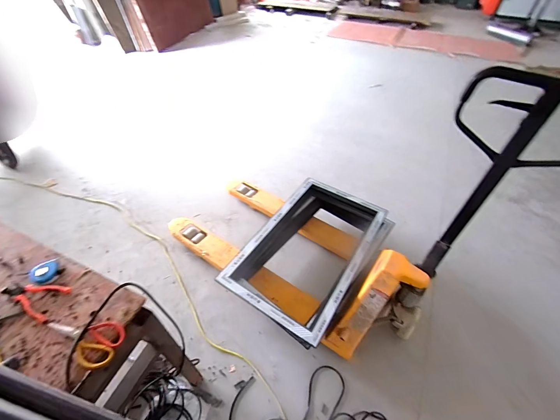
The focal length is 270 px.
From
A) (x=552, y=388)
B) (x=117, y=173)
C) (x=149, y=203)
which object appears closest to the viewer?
(x=552, y=388)

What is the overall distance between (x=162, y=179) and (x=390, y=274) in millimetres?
1857

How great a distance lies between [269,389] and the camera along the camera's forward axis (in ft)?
4.095

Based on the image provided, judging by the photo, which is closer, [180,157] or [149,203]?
[149,203]

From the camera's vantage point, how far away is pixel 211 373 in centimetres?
130.4

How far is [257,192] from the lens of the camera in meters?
2.037

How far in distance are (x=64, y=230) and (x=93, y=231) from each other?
0.192m

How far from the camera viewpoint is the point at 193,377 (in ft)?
4.160

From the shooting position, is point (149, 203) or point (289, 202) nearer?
point (289, 202)

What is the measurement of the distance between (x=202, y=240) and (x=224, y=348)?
65.7cm

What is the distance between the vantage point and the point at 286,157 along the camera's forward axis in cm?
237.1

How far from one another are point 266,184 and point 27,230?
1.684 m

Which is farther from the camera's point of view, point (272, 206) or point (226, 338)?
point (272, 206)

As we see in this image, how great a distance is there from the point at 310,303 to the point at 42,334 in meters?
1.131

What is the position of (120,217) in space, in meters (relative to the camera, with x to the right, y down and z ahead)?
(-1.129, 0.056, 1.922)

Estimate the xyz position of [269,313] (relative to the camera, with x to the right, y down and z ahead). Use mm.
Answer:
(-44, 444, 1170)

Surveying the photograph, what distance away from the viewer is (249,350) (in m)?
1.369

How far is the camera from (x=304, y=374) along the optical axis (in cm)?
127.8

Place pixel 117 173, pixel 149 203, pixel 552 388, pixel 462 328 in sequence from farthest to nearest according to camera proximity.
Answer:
pixel 117 173 > pixel 149 203 > pixel 462 328 > pixel 552 388

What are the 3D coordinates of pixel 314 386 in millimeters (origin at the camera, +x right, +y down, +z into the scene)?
(158, 812, 1252)

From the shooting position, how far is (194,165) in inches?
94.61

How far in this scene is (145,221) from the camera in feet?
6.396

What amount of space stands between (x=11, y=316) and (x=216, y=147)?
6.618ft
